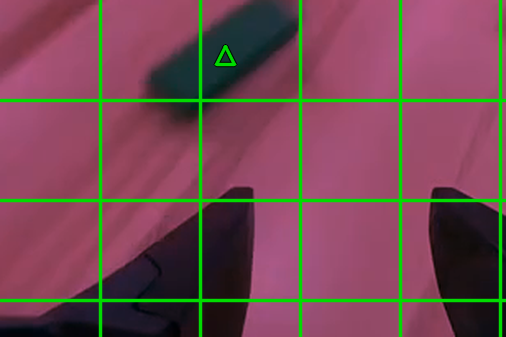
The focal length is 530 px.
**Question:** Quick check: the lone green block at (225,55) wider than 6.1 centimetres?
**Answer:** No.

